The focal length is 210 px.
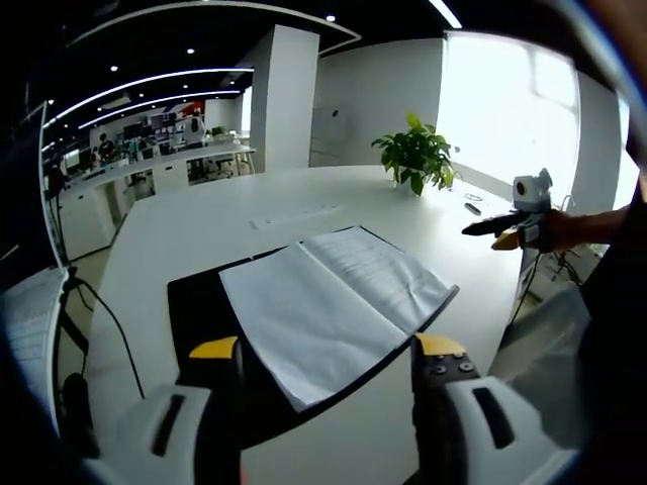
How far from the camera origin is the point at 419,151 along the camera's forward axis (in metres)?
0.791

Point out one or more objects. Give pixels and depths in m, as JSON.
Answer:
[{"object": "green potted plant", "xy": [417, 158], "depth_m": 0.796}]

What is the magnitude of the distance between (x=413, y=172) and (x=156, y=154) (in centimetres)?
321.3

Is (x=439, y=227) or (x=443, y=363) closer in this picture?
(x=443, y=363)

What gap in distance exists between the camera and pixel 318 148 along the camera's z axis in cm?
356.4

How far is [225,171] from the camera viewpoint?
3.727 m

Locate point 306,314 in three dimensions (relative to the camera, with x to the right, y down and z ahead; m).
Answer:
(-0.029, 0.107, 0.305)

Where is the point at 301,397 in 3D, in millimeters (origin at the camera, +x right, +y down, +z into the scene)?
(-28, 176, 195)

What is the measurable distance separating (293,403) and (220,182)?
0.966 metres

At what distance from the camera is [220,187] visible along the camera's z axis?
83.3 cm

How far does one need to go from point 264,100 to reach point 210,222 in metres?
2.546

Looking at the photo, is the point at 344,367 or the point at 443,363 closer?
the point at 443,363

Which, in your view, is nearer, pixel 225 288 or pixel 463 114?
pixel 225 288

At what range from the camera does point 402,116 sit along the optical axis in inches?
91.58

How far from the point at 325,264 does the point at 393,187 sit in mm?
764

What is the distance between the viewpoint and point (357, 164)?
3.114 meters

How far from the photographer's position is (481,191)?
140.4 cm

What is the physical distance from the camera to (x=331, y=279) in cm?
37.1
